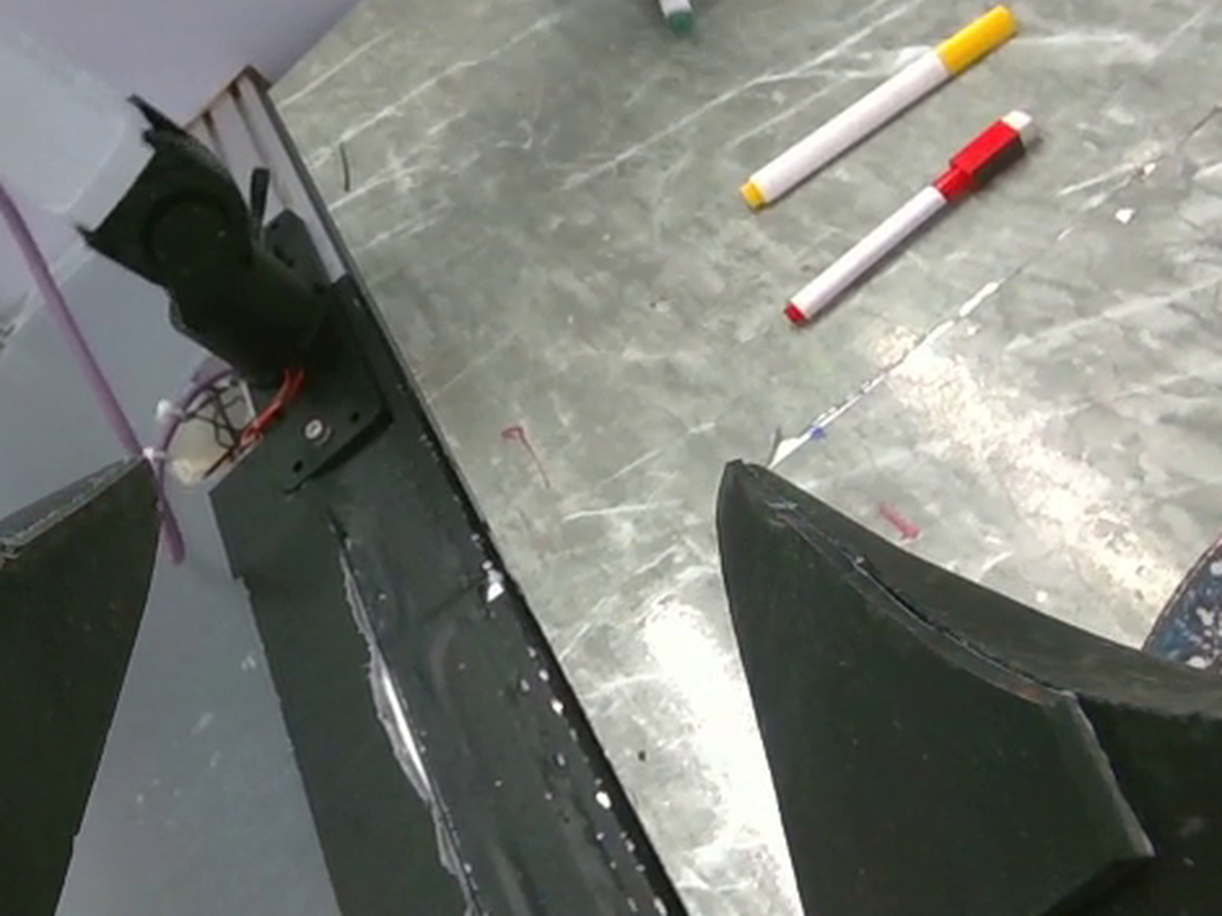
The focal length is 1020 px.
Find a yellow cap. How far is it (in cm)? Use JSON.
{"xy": [958, 53], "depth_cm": 40.5}
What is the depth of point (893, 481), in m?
0.347
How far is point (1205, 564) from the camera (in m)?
0.266
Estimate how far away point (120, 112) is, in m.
0.445
